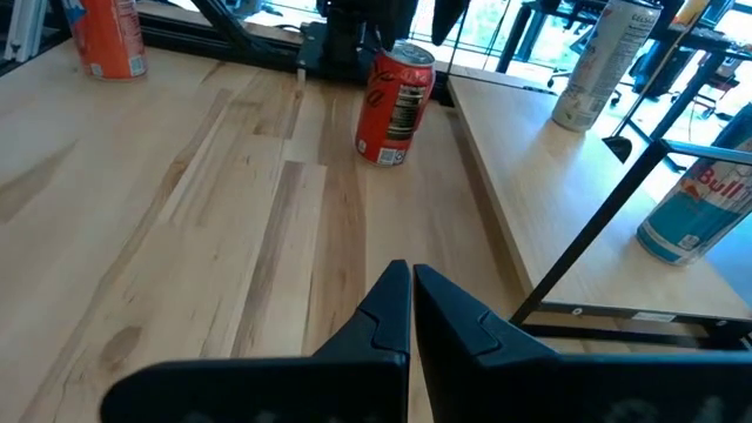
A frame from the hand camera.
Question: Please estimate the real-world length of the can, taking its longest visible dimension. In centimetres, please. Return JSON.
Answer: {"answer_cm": 12.7}

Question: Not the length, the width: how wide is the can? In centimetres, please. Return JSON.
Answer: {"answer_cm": 6.1}

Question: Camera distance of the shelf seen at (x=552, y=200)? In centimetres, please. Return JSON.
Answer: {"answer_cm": 37.6}

